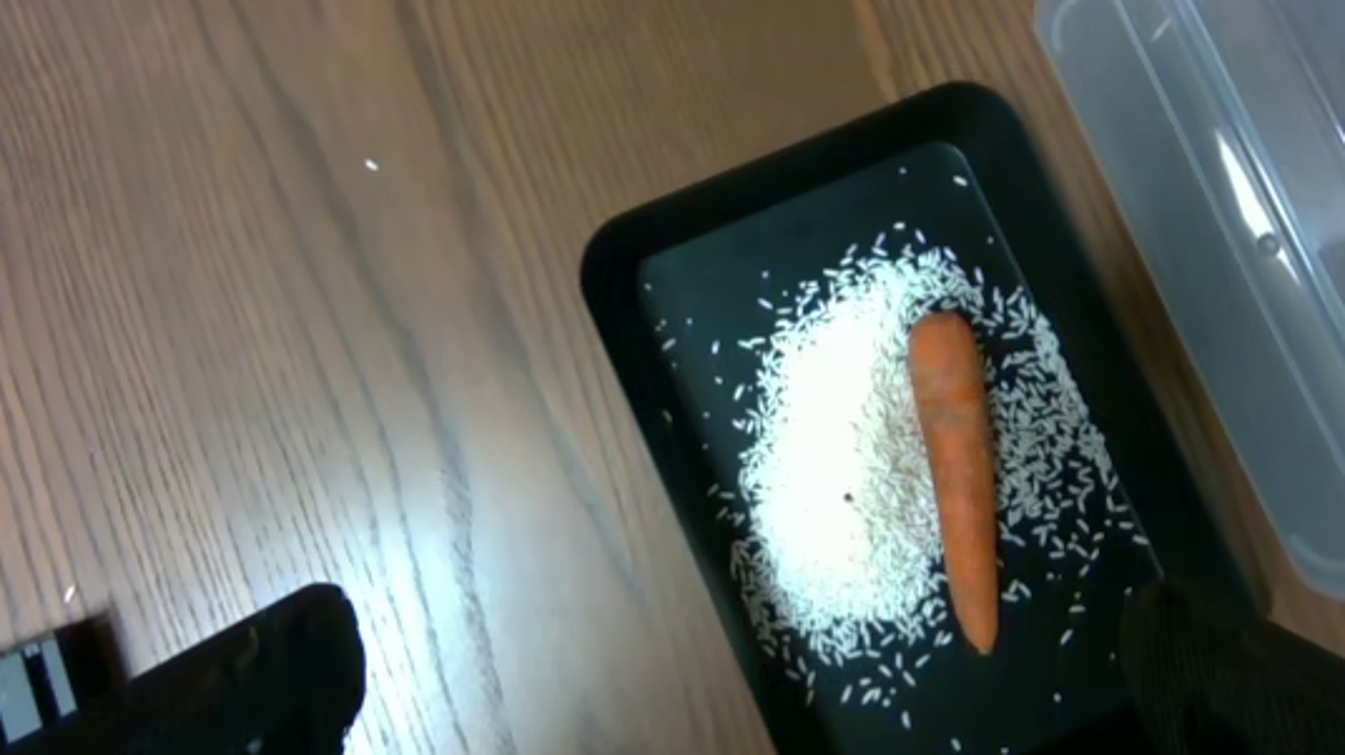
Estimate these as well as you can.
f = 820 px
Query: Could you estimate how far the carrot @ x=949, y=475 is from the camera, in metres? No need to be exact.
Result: Somewhere near 0.33 m.
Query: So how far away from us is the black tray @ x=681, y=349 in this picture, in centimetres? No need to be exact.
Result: Roughly 35 cm.
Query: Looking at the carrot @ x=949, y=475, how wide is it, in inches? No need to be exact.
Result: 1 in wide.
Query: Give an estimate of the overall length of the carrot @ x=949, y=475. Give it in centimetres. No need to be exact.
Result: I'd guess 14 cm.
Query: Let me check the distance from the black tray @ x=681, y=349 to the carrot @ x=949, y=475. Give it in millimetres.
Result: Looks like 121 mm.
